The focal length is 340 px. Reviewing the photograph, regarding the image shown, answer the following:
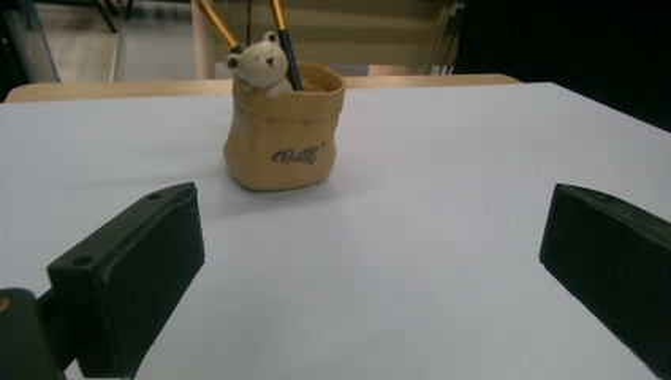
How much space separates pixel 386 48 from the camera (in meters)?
1.78

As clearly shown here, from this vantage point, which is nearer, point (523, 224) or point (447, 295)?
point (447, 295)

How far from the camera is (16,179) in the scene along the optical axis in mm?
227

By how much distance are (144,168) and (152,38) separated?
10.090 ft

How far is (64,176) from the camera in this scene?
0.774 feet

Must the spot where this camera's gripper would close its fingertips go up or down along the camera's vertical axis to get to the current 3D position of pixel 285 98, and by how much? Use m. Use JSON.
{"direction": "up", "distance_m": 0.058}

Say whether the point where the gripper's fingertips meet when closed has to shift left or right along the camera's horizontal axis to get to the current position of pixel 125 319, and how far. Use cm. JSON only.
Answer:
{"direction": "left", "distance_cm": 4.8}

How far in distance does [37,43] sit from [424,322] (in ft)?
5.84

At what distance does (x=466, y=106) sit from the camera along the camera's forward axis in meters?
0.47

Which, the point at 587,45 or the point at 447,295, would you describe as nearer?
the point at 447,295

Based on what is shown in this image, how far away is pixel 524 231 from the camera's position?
10.32 inches

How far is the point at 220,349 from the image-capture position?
0.16 metres

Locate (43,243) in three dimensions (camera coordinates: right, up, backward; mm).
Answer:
(-162, -30, -189)

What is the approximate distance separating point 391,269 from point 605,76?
4.197ft

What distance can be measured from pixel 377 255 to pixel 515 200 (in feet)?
0.51

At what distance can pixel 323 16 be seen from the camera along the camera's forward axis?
5.095 feet

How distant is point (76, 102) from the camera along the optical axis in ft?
1.06

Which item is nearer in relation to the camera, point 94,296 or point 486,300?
point 94,296

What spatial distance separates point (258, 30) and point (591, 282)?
1.61m

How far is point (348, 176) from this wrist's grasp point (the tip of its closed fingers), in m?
0.18

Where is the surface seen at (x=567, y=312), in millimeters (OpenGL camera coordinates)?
(139, -74, -205)

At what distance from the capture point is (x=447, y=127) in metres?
0.40

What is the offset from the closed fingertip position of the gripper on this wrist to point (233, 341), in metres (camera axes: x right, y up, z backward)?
(-0.058, -0.069, -0.049)

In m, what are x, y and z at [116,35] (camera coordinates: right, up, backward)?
(-1.727, 1.216, -2.685)

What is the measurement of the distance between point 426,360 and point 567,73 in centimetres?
136.9

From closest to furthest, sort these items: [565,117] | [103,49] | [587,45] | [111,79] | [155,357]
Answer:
[155,357] < [565,117] < [587,45] < [111,79] < [103,49]

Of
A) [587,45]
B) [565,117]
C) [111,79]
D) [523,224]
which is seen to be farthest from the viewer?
[111,79]
